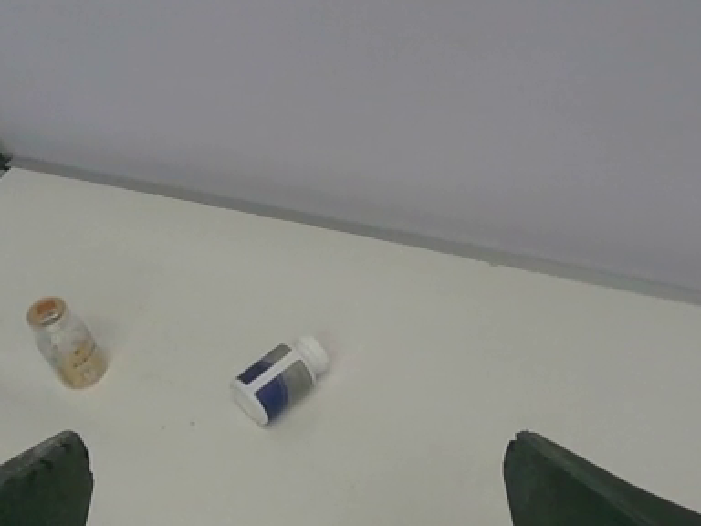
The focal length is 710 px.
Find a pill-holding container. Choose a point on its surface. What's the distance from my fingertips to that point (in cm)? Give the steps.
Where the fingertips would meet: at (298, 444), depth ≈ 14.9 cm
Pill-holding container: at (289, 371), depth ≈ 64.9 cm
Ahead = object depth - fingertip depth = 64.9 - 14.9 = 50.0 cm
Right of the fingertips ≈ -1.4 cm
Down from the fingertips ≈ -0.7 cm
Straight-line distance = √(ahead² + right² + down²) = √(50.0² + (-1.4)² + (-0.7)²) = 50.0 cm
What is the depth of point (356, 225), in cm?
82.8
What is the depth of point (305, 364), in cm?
65.6
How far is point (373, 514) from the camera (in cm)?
59.9
